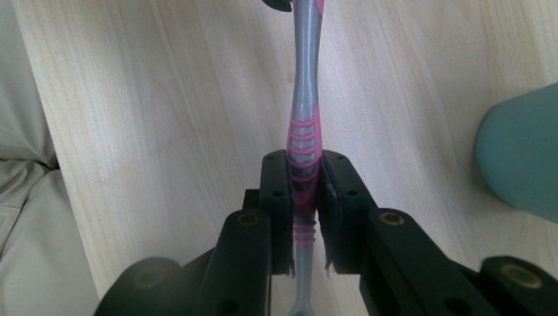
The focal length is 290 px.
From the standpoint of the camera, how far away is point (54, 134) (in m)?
0.176

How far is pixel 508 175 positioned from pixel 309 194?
0.379 feet

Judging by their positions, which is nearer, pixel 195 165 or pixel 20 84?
pixel 195 165

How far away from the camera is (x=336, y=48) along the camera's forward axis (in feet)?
0.551

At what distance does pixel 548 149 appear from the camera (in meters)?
0.117

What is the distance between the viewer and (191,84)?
171mm

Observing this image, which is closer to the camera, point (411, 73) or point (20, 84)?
point (411, 73)

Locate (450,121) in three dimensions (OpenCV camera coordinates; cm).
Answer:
(10.1, -2.2, 16.7)

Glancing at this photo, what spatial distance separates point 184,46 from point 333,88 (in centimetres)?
9.2

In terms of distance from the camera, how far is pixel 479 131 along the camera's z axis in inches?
6.49

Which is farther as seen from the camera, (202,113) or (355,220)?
(202,113)

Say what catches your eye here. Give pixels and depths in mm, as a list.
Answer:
- toothbrush [304, 131]: 88 mm
- cup [520, 154]: 133 mm

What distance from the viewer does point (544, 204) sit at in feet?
0.422

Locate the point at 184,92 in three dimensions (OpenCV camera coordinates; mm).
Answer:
(-56, -39, 171)

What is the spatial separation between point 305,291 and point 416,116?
11.6 centimetres

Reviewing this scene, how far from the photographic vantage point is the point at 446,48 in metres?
0.166

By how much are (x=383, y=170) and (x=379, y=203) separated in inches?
0.77

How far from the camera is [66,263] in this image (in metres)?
0.261
